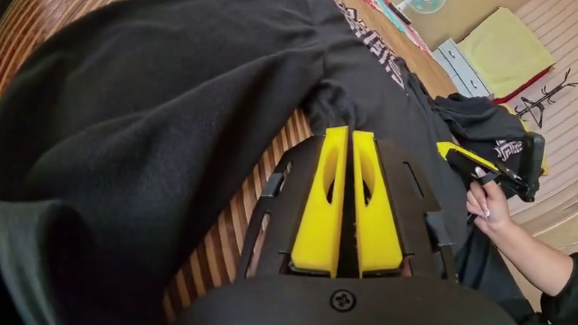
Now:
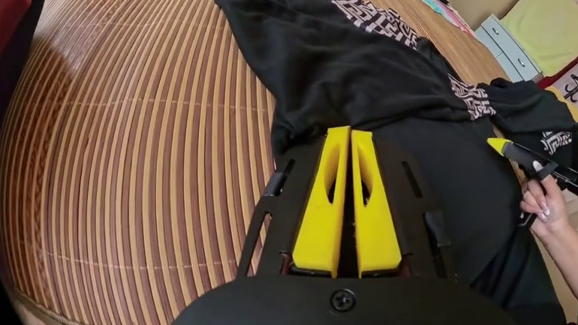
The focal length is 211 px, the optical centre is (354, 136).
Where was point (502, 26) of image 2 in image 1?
[458, 50]
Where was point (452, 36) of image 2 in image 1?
[413, 53]
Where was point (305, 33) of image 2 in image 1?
[299, 22]
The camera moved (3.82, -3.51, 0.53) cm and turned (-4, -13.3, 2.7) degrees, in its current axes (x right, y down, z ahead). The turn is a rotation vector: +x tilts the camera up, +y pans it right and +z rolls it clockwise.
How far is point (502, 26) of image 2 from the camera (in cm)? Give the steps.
Match in image 1: (458, 50)
Lens distortion: too large to triangulate
Estimated depth ~ 205.8 cm
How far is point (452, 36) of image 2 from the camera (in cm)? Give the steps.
Match in image 1: (413, 53)
Lens distortion: too large to triangulate
Estimated depth ~ 88.2 cm
